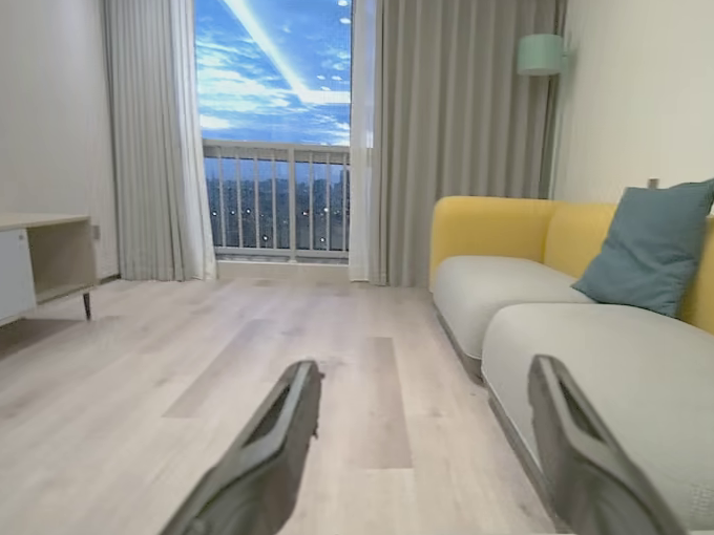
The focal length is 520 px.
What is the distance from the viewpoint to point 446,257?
2904 millimetres

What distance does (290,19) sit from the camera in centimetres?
374.5

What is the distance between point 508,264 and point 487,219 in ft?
1.93

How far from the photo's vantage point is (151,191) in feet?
11.78

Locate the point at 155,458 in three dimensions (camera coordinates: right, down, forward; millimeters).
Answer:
(-497, 482, 1352)

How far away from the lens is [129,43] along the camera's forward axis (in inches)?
136.99

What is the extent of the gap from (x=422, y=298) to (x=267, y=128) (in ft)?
5.52

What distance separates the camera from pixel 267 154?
3850 millimetres

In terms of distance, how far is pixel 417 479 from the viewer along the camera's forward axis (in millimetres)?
1233

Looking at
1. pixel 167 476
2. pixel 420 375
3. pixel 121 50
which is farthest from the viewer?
pixel 121 50

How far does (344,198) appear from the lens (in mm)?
3890

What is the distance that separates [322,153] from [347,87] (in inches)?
19.48

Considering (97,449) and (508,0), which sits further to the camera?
(508,0)

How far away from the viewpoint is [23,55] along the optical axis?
104.74 inches

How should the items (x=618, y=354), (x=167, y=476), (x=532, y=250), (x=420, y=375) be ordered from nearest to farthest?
(x=618, y=354), (x=167, y=476), (x=420, y=375), (x=532, y=250)

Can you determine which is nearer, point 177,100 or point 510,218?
point 510,218

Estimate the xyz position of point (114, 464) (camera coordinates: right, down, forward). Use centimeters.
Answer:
(-58.4, 48.2, 132.5)

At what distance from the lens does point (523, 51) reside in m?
3.45

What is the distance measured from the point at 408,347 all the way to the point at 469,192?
5.865ft

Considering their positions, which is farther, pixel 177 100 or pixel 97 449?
pixel 177 100

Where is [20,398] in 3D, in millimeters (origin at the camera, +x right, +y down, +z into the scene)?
(-1039, 410, 1727)

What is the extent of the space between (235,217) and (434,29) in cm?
189.6

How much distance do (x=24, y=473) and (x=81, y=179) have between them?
2.28 metres
